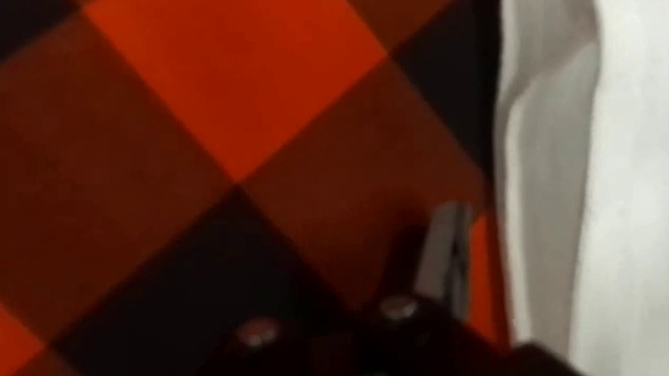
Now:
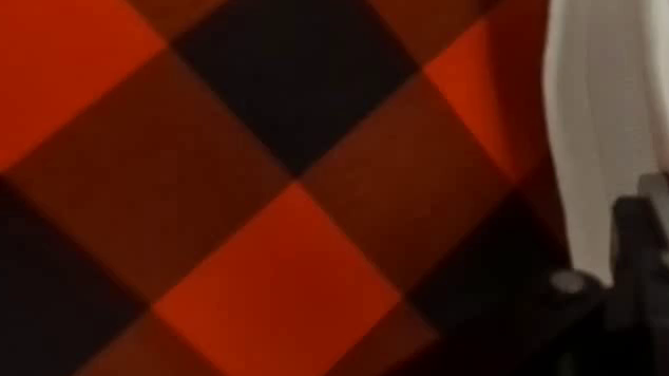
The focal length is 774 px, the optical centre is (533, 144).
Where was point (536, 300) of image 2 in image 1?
on the gripper
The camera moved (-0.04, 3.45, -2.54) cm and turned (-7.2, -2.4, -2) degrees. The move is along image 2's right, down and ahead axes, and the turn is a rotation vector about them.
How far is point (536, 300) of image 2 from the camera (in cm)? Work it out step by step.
In image 1: it moves with the camera, so can't triangulate
Depth: about 11.6 cm
